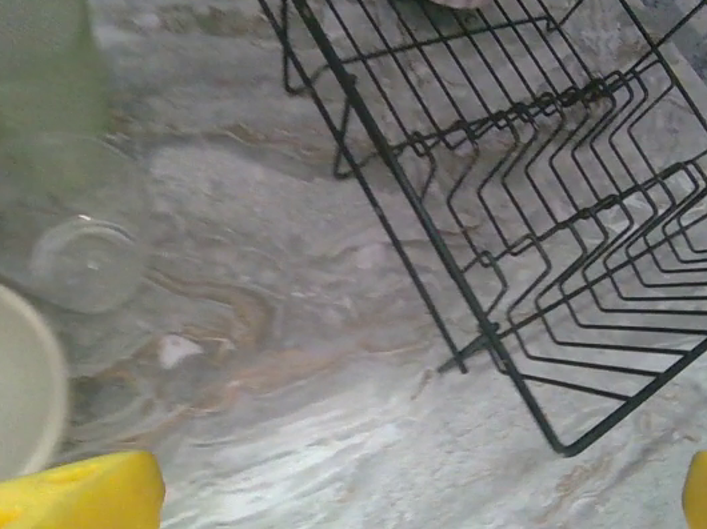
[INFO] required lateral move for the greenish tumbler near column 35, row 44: Left
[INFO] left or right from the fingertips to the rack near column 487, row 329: Right
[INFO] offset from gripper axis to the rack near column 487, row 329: 3.0 cm right, 4.7 cm down
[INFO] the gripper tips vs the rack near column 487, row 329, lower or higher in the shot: Lower
